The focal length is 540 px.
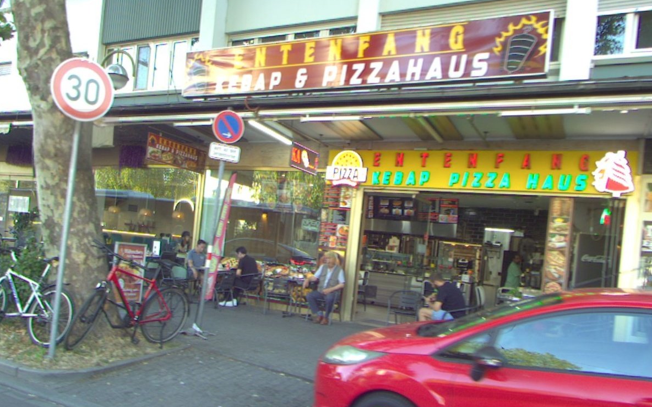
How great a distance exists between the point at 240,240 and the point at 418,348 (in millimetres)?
9141

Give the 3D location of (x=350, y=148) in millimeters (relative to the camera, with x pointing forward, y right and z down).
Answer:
(10490, 436, -981)

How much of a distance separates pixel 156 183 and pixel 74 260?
1189cm

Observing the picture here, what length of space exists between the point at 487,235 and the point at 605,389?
13965 mm

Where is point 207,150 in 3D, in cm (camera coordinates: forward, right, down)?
(1204, -266, -112)

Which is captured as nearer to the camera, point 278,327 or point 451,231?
point 278,327

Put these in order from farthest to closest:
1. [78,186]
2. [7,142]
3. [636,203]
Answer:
1. [7,142]
2. [636,203]
3. [78,186]

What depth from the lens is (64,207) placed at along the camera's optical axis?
5.63m

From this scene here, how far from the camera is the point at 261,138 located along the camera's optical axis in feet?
36.7

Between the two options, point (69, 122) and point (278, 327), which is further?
point (278, 327)

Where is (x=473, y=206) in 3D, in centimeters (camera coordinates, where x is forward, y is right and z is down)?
(1516, 395, 11)

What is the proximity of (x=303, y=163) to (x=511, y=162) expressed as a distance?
11.3ft

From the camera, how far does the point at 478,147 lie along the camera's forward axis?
9.59 metres

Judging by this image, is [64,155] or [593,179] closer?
[64,155]

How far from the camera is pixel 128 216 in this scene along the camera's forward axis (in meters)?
20.3

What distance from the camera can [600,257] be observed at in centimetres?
1021

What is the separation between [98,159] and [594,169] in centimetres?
721

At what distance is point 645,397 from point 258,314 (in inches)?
299

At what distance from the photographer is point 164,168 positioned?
12498mm

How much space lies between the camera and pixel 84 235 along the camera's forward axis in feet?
19.0

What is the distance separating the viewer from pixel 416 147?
10.0 metres

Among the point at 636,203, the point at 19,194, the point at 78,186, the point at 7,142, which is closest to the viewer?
the point at 78,186

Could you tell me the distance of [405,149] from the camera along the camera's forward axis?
10.1 m
